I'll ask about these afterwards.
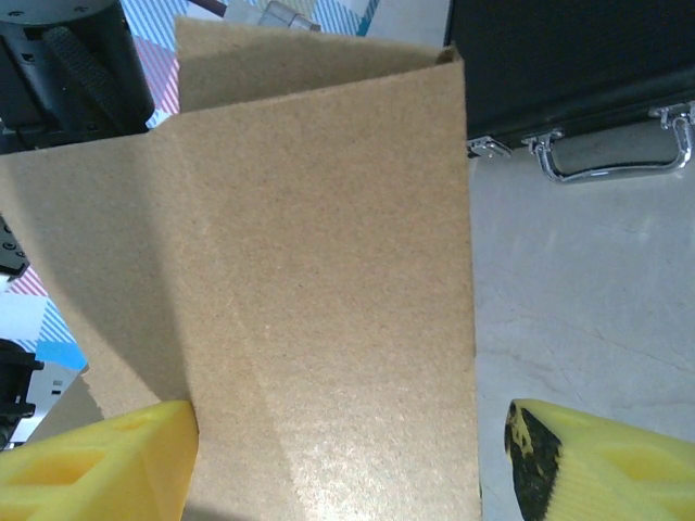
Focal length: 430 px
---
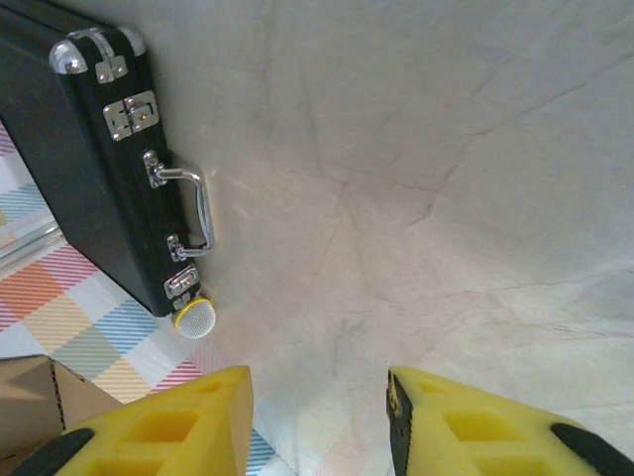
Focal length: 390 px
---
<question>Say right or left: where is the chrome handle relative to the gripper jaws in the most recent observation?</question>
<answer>Left</answer>
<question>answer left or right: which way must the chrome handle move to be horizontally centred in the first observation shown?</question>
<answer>Left</answer>
